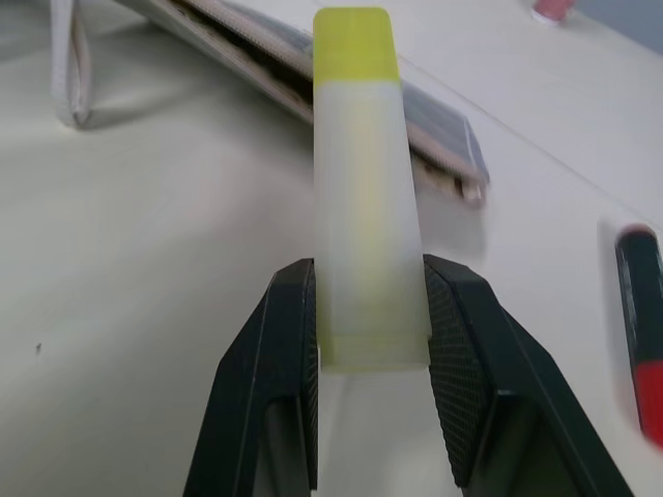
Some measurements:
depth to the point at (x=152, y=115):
194 mm
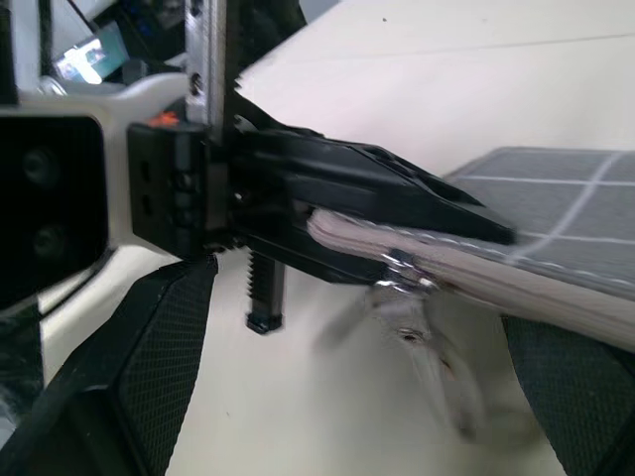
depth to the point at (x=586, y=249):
71 mm
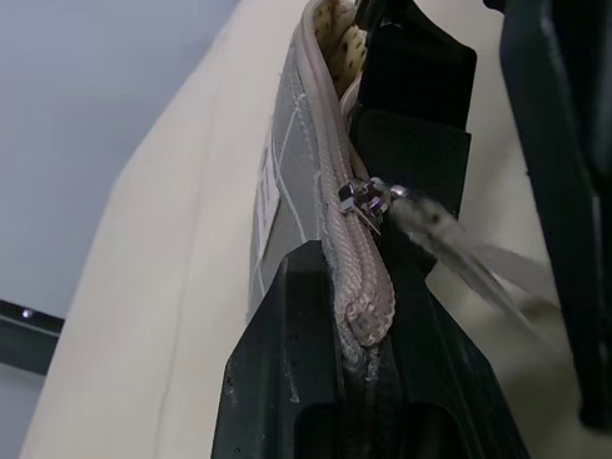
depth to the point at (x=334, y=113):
119 mm
